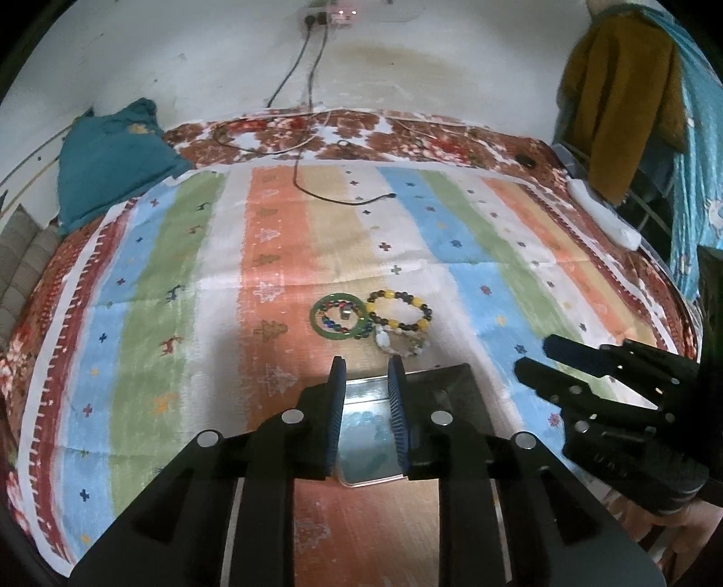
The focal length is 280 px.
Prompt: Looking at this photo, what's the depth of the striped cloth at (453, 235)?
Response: about 50.6 centimeters

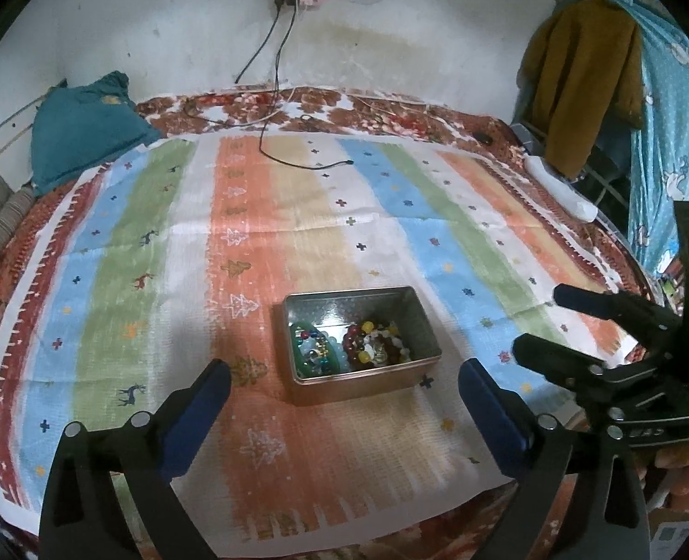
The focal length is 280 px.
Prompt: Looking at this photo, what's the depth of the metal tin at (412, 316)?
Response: about 30.3 centimeters

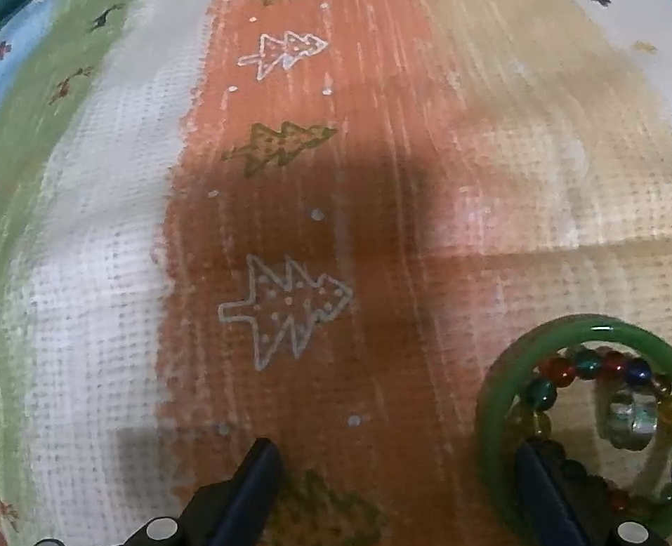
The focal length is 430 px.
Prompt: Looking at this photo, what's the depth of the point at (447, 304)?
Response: about 12.4 centimeters

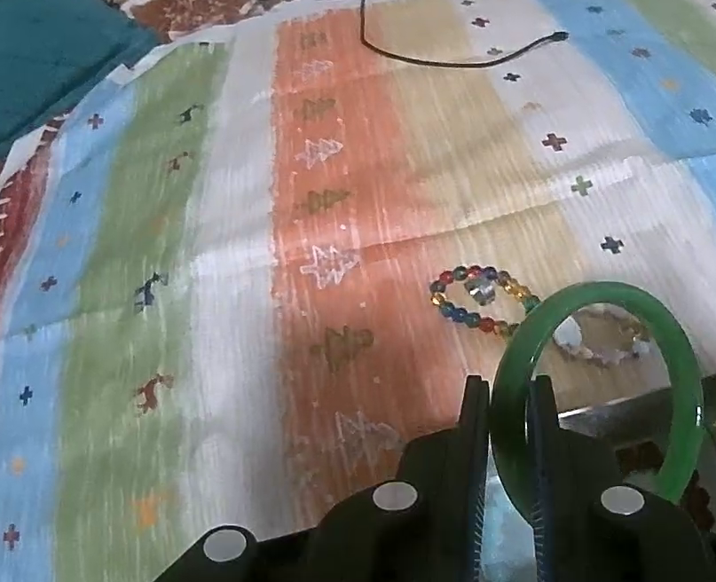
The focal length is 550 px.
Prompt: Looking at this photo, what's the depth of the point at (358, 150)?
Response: about 44.7 centimeters

